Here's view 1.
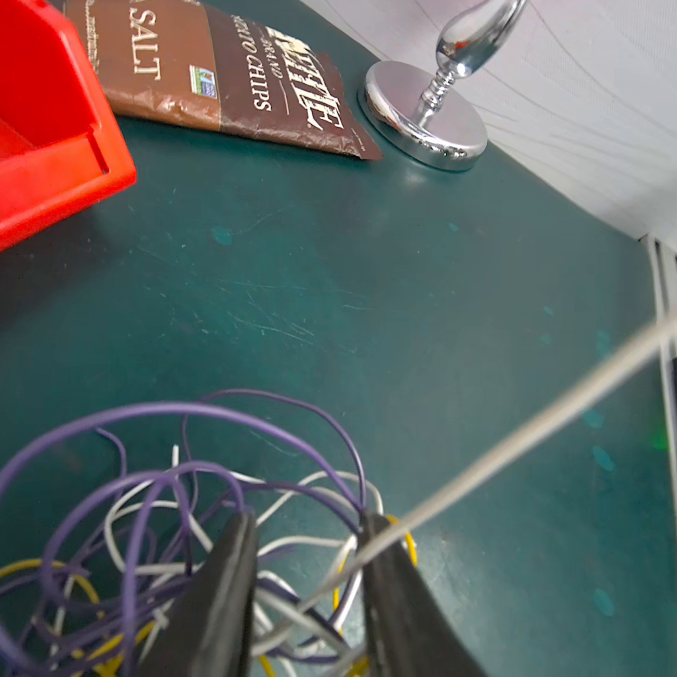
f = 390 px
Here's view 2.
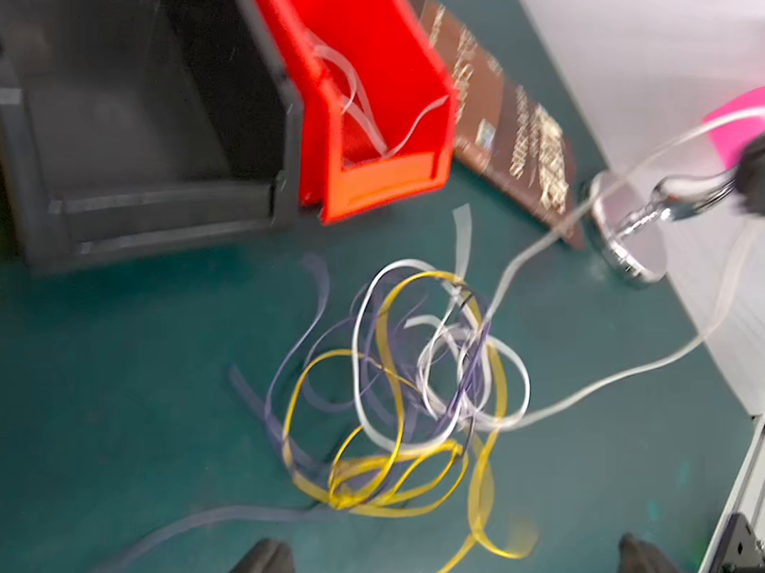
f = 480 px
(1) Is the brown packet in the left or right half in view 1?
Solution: left
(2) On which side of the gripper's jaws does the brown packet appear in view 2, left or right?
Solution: right
